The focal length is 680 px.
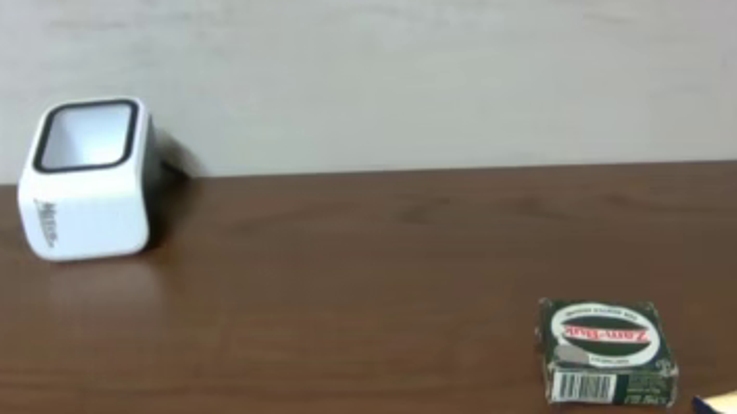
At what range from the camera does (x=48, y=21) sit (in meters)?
0.561

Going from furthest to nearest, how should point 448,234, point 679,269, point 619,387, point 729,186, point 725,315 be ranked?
point 729,186
point 448,234
point 679,269
point 725,315
point 619,387

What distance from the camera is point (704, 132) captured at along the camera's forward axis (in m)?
0.580

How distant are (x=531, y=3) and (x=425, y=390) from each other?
32.9 centimetres

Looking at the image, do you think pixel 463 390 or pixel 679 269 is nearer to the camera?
pixel 463 390

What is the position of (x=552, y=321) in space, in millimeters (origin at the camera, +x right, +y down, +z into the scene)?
(101, 63, 362)

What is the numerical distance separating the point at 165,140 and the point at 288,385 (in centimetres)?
31.6

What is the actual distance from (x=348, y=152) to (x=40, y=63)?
267mm

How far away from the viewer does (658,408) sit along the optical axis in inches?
13.11

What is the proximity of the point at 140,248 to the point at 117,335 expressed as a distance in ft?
0.365

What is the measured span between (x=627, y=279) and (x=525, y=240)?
82 mm

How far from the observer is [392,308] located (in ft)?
1.396

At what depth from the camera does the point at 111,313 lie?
0.438m

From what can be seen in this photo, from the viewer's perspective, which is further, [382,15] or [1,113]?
[1,113]

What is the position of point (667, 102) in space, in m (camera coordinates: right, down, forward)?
(0.250, -0.086, 0.570)

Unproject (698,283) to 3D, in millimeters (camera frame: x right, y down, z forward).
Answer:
(215, 50, 433)

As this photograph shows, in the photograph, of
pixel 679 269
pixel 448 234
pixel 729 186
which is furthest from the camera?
pixel 729 186

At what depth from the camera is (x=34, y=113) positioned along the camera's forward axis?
1.959 ft

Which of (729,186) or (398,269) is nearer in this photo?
(398,269)

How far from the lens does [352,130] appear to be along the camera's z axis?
593mm

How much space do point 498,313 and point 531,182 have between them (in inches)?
7.82

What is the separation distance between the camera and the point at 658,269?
45.1 centimetres

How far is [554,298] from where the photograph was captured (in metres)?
0.428
